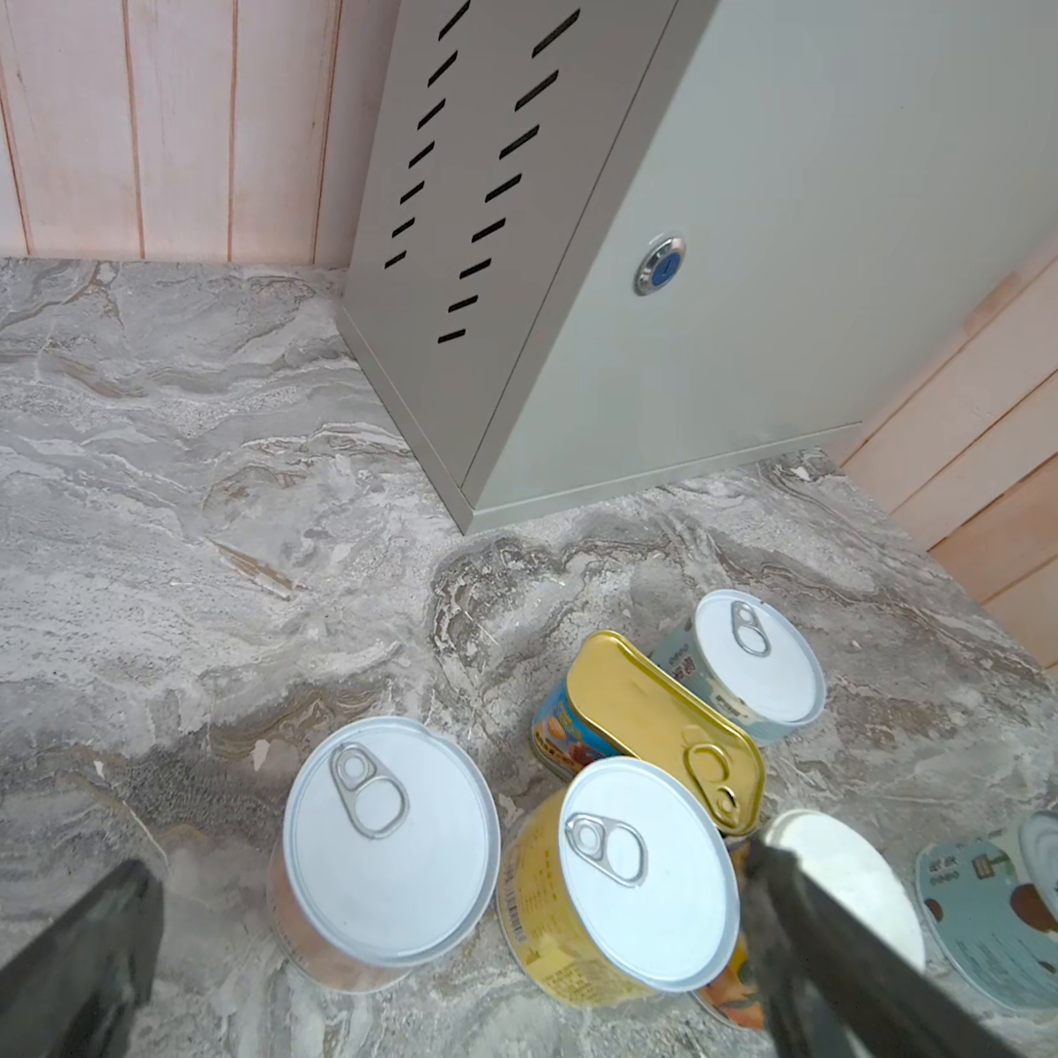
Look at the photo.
Q: Estimate how far the peach can located at (386, 844) lies from the yellow can located at (633, 879) in the physical scene. Report lengths in centimetres.
A: About 9.4 centimeters
Q: What depth does the camera see the yellow can located at (633, 879) at? Report lengths in centimetres.
A: About 21.9 centimeters
Q: Is the peach can located at (386, 844) small enough across to fit a 4.8 centimeters opening? Yes or no?
A: No
Q: Could you estimate how far the peach can located at (386, 844) is from the camera? Report lengths in centimetres.
A: About 20.0 centimeters
